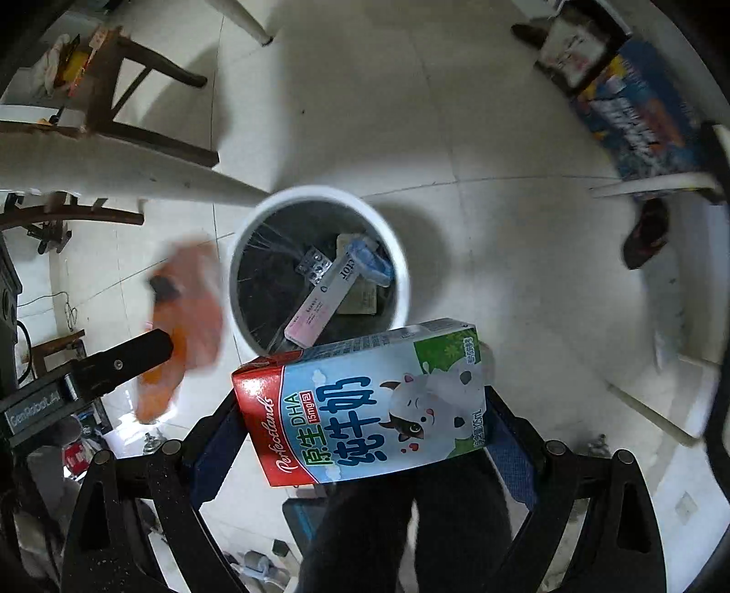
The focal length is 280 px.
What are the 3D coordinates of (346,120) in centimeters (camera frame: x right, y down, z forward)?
(-3.7, -42.1, 52.3)

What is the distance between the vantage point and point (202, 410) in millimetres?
777

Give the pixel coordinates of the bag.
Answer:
(191, 319)

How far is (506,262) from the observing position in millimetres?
511

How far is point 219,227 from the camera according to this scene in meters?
0.641

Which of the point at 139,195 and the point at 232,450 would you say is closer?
the point at 232,450

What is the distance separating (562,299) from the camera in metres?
0.493

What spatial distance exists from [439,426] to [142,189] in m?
0.388

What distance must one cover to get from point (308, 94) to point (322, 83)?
0.142 feet

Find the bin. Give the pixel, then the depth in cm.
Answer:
(401, 269), 29.1 cm

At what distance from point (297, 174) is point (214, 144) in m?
0.311

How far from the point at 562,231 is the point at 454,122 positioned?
325mm

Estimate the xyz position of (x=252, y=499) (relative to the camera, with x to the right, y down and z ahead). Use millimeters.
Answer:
(-419, 715, 822)

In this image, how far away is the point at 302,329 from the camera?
0.390 m

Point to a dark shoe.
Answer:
(645, 232)

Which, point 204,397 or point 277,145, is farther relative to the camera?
point 204,397

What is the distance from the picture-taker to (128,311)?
800 mm

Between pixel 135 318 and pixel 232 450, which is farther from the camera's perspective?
pixel 135 318

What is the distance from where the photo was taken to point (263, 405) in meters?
0.091

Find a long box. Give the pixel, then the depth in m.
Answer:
(319,301), 0.408 m

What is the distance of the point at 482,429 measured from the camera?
0.300 ft
